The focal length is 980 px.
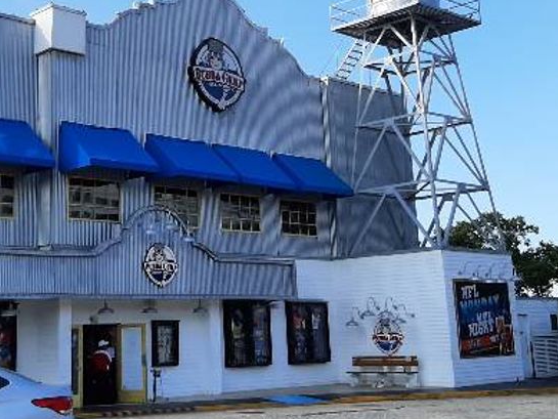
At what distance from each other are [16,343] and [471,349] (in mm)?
13339

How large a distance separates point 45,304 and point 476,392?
11702 mm

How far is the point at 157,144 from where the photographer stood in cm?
2774

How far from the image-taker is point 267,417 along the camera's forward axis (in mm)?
20663

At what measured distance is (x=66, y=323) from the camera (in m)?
24.2

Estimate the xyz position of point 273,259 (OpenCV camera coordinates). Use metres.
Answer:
(-0.17, 1.46, 29.23)

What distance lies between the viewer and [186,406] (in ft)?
78.3

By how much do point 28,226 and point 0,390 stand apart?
15.2m

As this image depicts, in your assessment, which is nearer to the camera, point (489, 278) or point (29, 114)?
point (29, 114)

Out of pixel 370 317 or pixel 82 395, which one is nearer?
pixel 82 395

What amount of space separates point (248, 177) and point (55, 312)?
24.4ft

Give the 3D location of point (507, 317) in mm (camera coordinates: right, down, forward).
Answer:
(7011, 3271, 31495)

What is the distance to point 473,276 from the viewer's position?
100 ft

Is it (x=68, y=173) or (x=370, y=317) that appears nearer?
(x=68, y=173)

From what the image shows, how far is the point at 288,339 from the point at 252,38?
31.7ft

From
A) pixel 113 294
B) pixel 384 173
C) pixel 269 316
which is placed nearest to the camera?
pixel 113 294

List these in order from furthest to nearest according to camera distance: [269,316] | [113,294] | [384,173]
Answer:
1. [384,173]
2. [269,316]
3. [113,294]

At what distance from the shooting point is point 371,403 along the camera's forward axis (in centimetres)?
2506

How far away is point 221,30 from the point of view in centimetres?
3062

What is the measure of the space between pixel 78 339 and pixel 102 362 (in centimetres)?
90

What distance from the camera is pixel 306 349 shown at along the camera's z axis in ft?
100

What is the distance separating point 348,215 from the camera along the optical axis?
33.9 m

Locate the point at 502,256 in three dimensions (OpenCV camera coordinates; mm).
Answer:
(6987, 1436, 31892)
